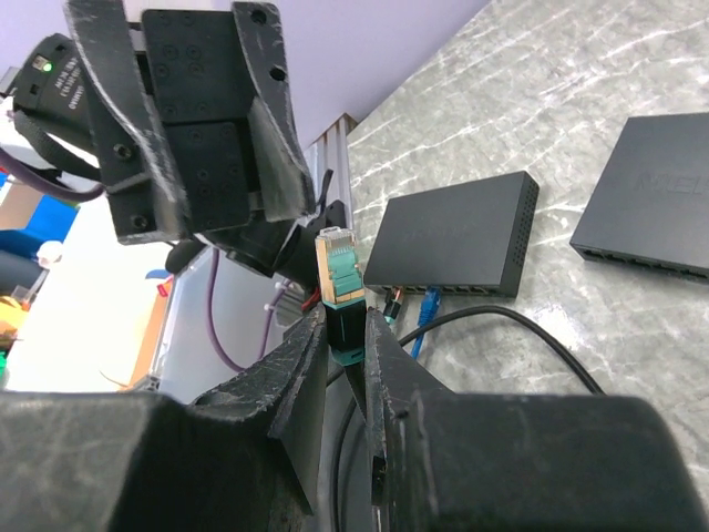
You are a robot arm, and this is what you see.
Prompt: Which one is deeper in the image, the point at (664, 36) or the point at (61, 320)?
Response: point at (61, 320)

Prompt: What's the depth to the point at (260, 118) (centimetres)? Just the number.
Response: 17.9

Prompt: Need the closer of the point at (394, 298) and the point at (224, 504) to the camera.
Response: point at (224, 504)

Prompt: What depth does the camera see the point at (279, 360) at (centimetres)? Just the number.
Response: 9.6

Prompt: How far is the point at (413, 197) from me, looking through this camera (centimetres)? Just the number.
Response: 43.5

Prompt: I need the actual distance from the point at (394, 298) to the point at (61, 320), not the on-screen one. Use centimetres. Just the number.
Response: 220.9

